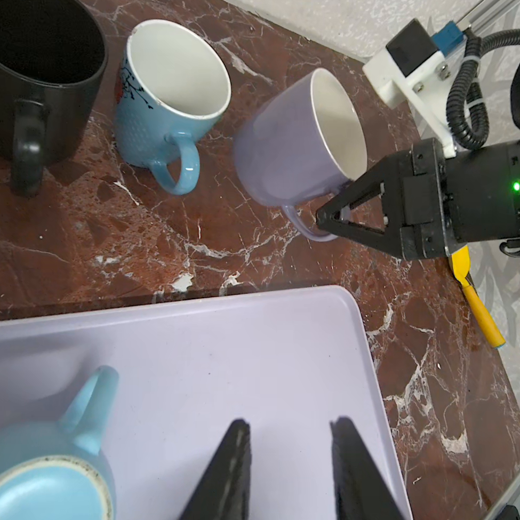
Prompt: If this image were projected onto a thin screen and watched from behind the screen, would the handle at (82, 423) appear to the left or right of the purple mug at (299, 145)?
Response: right

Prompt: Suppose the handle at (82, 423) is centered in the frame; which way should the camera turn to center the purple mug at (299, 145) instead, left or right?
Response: right

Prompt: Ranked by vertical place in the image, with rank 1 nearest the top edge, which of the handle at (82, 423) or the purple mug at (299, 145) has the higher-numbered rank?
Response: the handle

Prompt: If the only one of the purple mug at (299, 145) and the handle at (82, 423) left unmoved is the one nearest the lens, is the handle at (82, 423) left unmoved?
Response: yes

